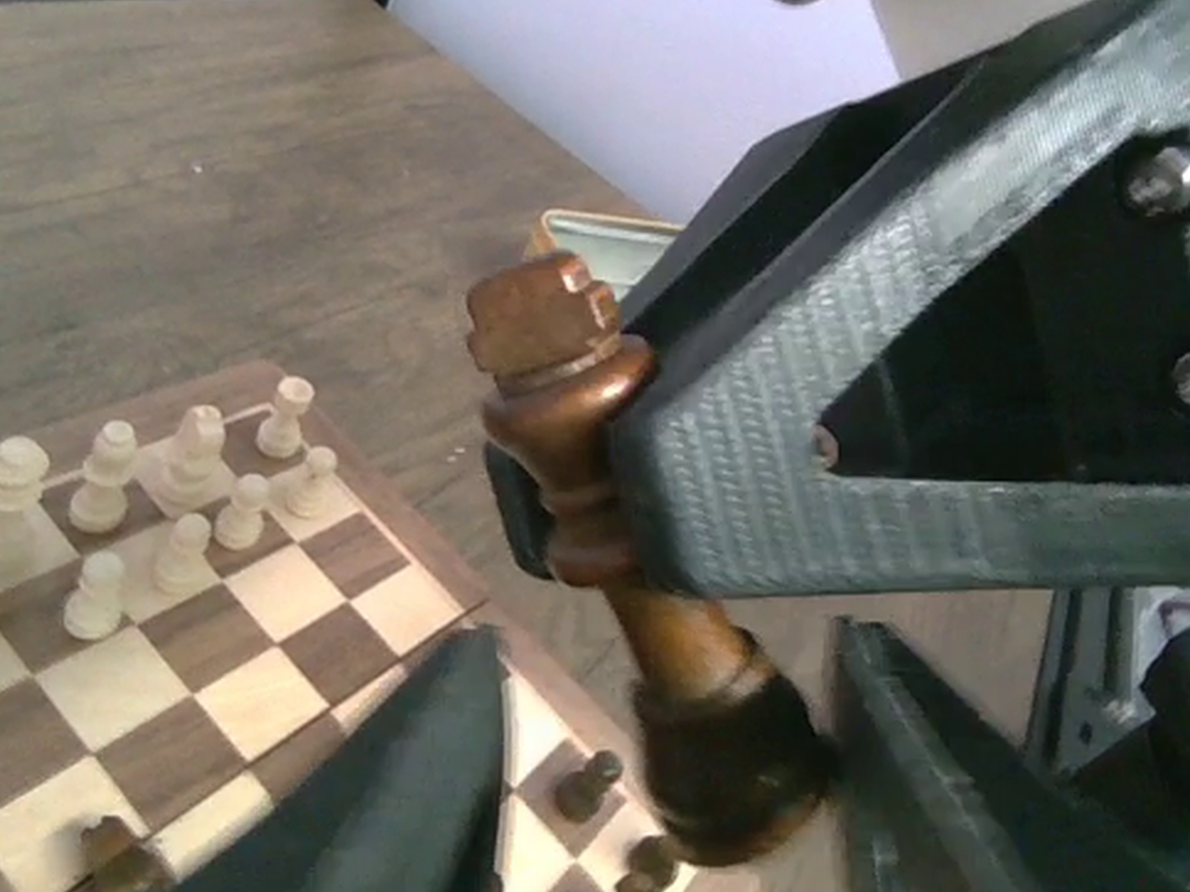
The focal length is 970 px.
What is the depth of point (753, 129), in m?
0.757
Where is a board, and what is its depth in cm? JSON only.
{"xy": [180, 723], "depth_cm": 28.3}
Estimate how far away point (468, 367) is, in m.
0.514
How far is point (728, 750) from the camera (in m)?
0.081
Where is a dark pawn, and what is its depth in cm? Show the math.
Location: (581, 792)
Opposite edges: (561, 813), (616, 758)
Size in the image = √((616 - 561)² + (813 - 758)²) = 78 px
Physical size ≈ 2.6 cm
Distance from the camera = focal length · physical size / size in the image = 970 · 2.6 / 78 = 32.3 cm
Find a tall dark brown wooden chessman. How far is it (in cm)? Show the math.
Location: (733, 748)
Opposite edges: (514, 266), (772, 845)
Size in the image = √((772 - 514)² + (845 - 266)²) = 634 px
Physical size ≈ 5.4 cm
Distance from the camera = focal length · physical size / size in the image = 970 · 5.4 / 634 = 8.3 cm
